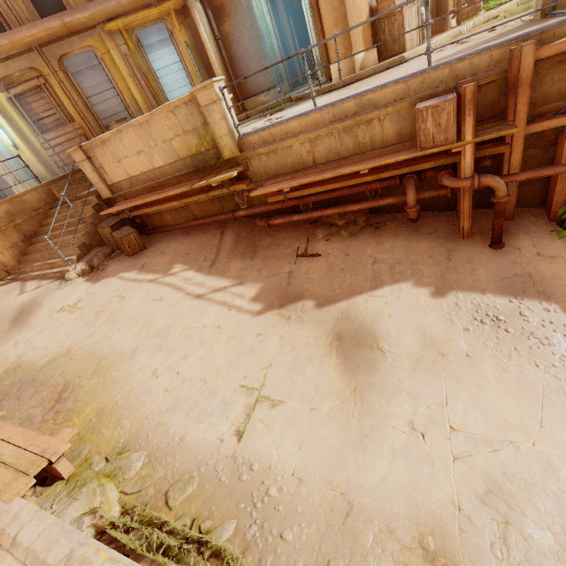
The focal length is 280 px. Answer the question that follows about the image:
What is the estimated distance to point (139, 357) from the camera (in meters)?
5.39

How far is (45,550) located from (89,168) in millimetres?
8796

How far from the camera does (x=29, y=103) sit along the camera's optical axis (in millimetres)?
11094

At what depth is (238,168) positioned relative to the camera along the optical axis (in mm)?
6477

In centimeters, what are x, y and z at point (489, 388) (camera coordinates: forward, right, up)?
(370, 270, -138)

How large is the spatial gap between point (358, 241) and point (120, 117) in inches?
486

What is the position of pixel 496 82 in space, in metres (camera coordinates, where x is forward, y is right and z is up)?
(4.49, 3.39, 3.18)

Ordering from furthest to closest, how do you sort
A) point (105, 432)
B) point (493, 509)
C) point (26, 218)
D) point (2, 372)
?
point (26, 218) > point (2, 372) > point (105, 432) > point (493, 509)

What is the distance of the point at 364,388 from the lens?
13.3 ft

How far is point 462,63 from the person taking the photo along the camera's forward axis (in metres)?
4.54

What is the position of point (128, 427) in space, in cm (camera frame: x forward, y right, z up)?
(431, -235, -220)

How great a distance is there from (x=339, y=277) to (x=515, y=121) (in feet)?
12.3

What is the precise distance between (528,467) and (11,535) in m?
5.38

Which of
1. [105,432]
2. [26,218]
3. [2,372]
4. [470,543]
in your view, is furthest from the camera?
[26,218]

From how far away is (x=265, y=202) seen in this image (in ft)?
23.5

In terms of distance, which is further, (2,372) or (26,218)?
(26,218)

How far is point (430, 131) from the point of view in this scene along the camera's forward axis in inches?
182

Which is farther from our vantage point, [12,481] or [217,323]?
[217,323]

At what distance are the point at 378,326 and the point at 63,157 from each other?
14.4 metres

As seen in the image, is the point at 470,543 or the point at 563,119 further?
the point at 563,119

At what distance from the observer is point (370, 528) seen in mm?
2848

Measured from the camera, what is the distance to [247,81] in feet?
39.9

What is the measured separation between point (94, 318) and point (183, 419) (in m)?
3.94
